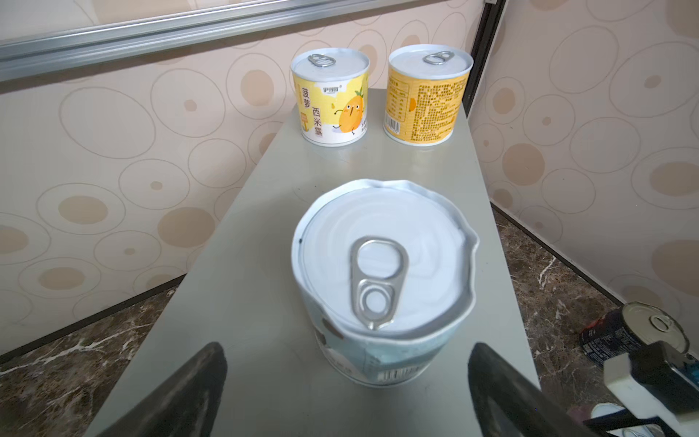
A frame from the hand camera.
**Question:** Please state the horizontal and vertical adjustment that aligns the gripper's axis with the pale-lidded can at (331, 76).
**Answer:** The sideways and vertical offset from the gripper's axis to the pale-lidded can at (331, 76) is 0.010 meters left and 0.096 meters up.

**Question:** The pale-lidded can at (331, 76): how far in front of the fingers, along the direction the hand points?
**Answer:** The pale-lidded can at (331, 76) lies ahead of the gripper tips, along the gripper axis, by 0.181 meters.

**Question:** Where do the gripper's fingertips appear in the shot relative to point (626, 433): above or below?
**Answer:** The gripper's fingertips appear above point (626, 433) in the shot.

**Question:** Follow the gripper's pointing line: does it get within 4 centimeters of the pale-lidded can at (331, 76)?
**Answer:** no

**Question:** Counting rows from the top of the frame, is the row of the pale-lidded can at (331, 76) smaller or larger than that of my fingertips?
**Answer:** The row number is smaller for the pale-lidded can at (331, 76).

